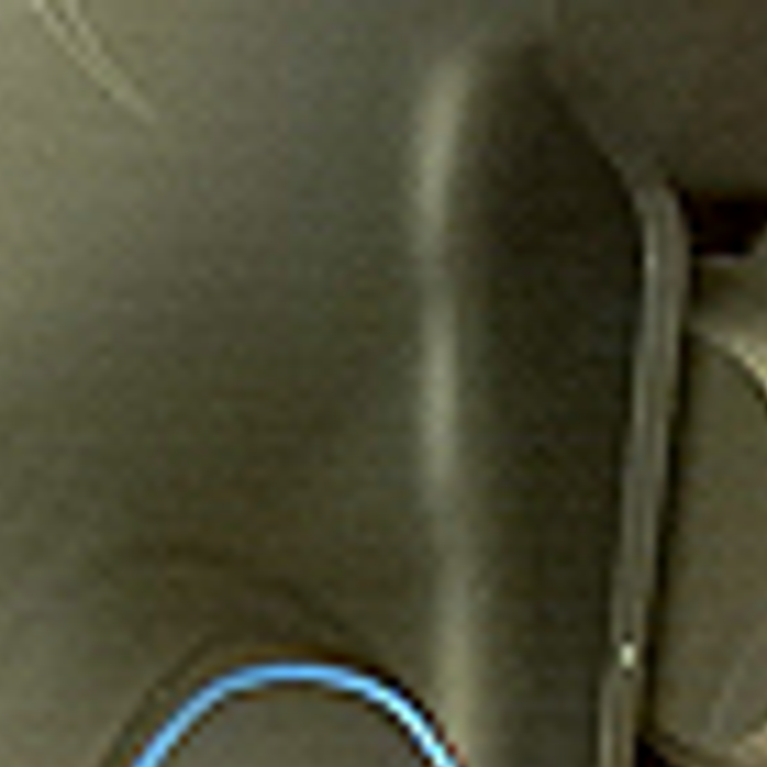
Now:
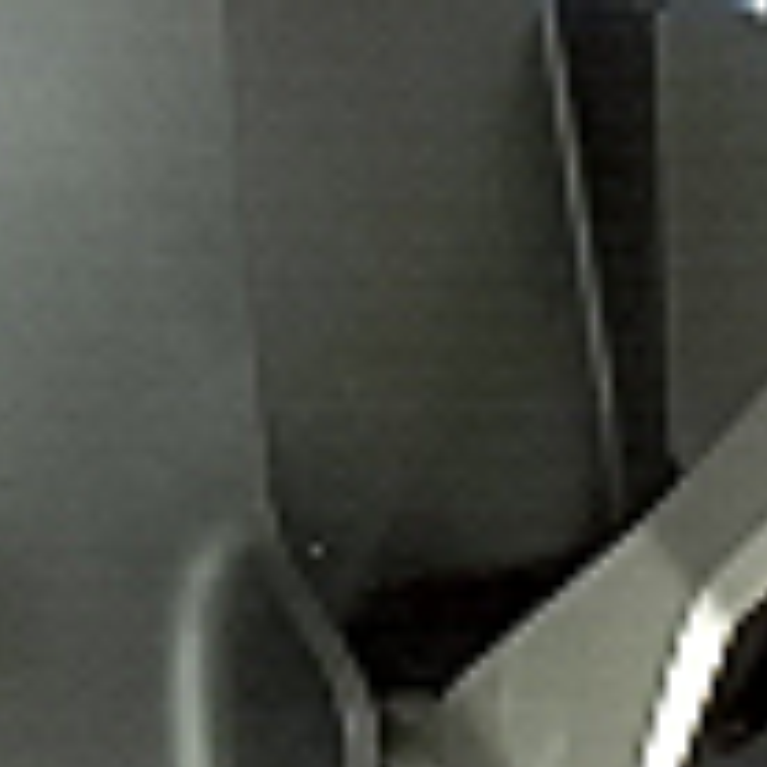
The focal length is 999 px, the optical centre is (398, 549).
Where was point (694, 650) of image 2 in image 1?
out of view
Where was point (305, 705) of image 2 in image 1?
[600, 220]
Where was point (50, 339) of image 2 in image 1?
out of view
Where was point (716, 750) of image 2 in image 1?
out of view
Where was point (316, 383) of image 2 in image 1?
out of view
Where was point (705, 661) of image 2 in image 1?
out of view
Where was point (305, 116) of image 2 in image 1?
out of view
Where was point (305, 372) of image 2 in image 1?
out of view
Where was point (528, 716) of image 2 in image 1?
out of view
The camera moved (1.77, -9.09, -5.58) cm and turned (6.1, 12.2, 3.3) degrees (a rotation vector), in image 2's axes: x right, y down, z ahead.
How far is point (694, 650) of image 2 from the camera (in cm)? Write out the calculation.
Same point in image 1: out of view, so can't triangulate
Depth: about 23.8 cm
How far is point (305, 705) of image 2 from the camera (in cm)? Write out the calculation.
Same point in image 1: (600, 220)
Lens distortion: small
Without the rotation = (600, 220) rotated by (-6.1, -12.2, -3.3) degrees = (367, 335)
Disparity in y = 335 - 705 = -370 px
Pixels from centre = 335 - 549 = -214 px
Depth = (focal length * move down - pixels from centre * move ahead) / disparity = (999 * (-9.09) - (-214) * (-5.58)) / (-370) = (-9080.91 - 1194.12) / (-370) = -10275.03 / (-370) = 27.8 cm
